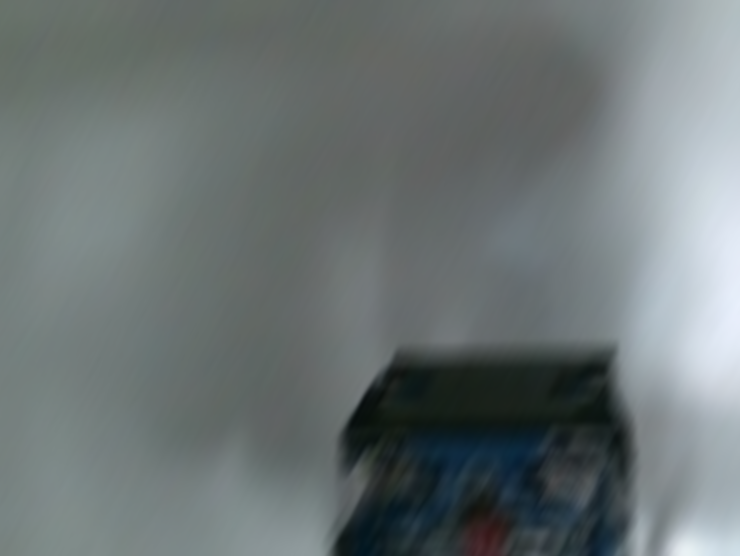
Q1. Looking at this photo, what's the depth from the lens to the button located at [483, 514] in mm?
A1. 132 millimeters

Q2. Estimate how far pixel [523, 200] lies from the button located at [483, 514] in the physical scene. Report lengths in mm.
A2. 74 millimeters

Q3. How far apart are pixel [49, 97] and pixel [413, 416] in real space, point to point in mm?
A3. 102 millimeters

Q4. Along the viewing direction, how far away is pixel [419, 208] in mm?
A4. 192 millimeters

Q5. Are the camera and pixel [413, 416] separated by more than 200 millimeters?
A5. No

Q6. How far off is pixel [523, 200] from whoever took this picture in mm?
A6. 189 millimeters

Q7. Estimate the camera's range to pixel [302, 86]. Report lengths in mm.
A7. 194 millimeters

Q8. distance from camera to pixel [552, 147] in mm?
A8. 188 millimeters

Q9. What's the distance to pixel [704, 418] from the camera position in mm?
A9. 189 millimeters

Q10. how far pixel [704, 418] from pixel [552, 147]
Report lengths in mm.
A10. 59 millimeters

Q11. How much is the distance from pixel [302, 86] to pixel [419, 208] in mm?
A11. 31 millimeters

